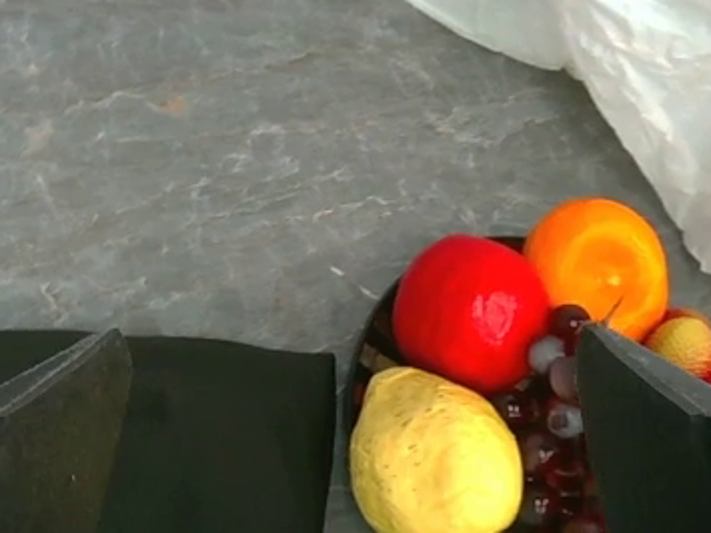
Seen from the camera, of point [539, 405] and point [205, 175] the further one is point [205, 175].
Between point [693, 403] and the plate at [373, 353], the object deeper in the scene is the plate at [373, 353].
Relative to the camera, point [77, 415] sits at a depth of 4.8 inches.
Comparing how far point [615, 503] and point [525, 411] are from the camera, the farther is point [525, 411].
